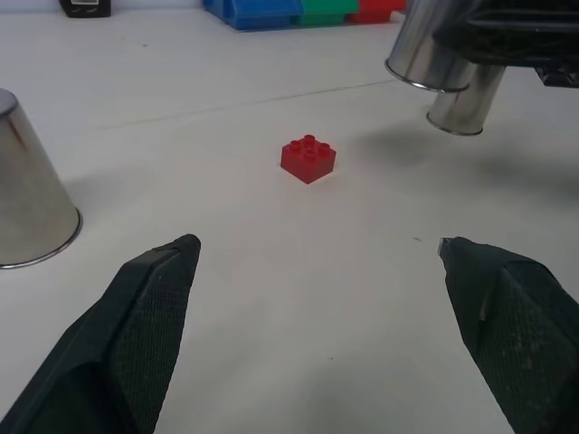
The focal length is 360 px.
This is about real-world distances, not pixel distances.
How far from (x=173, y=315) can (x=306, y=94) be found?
35.4 cm

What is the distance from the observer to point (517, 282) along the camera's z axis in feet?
0.224

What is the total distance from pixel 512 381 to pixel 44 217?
0.222 m

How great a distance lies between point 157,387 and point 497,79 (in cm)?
38.3

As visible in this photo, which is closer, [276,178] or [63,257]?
[63,257]

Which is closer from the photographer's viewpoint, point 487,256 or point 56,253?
point 487,256

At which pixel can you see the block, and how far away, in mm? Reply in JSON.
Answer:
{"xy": [308, 158], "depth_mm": 267}

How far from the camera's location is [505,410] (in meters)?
0.071

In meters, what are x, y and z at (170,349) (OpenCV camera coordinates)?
(-0.027, 0.030, 0.080)

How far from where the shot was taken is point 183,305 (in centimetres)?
9.0

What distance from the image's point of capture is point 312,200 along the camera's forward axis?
262 millimetres

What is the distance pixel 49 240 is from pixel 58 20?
1.564 feet

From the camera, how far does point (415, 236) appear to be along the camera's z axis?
24.1cm

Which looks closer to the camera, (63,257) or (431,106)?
(63,257)

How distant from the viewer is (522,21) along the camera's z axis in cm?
17.2

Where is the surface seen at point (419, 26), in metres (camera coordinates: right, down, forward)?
(0.080, -0.118, 0.217)

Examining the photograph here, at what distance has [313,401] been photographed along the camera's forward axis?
0.137m

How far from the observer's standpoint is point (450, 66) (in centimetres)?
22.3
